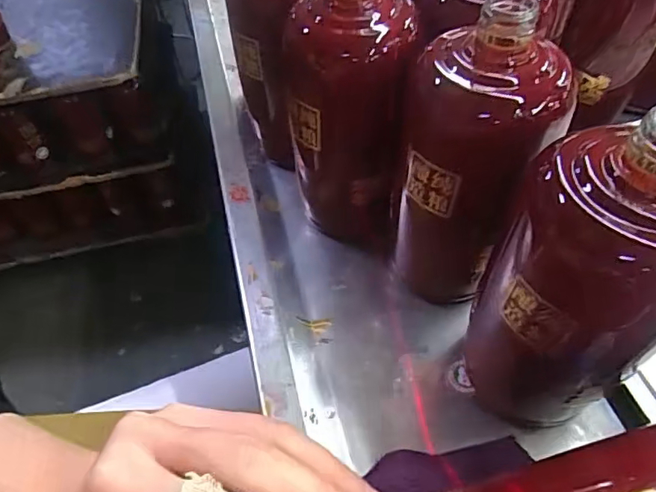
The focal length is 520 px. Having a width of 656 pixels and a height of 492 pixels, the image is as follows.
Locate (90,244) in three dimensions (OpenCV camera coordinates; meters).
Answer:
(-0.553, -0.004, 1.179)

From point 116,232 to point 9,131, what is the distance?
32.6 cm

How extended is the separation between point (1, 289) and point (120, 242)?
0.288 metres

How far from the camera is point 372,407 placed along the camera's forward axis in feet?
1.043

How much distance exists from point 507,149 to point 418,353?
0.144m

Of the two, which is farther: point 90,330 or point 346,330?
point 90,330

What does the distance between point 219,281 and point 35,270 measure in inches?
16.82

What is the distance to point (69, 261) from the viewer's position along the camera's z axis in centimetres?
120.1

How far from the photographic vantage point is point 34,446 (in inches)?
10.12

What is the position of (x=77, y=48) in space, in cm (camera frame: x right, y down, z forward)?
(-47.3, -37.1, 94.4)

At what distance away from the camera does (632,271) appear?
197 millimetres

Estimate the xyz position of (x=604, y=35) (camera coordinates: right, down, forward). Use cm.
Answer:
(22.4, -17.2, 42.5)

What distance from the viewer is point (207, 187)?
46.11 inches

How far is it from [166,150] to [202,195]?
0.525ft

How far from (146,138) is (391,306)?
856 mm

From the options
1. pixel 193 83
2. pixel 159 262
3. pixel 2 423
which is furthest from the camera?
pixel 193 83

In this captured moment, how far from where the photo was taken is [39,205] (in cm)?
109.3

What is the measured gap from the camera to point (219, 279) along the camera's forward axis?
4.168ft

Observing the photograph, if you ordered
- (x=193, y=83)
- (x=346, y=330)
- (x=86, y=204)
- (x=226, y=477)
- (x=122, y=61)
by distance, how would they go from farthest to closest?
(x=193, y=83)
(x=86, y=204)
(x=122, y=61)
(x=346, y=330)
(x=226, y=477)

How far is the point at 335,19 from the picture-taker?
0.277m

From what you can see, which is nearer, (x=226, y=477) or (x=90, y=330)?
(x=226, y=477)

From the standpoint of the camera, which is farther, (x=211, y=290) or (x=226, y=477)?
(x=211, y=290)

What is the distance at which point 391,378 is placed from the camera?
1.079ft
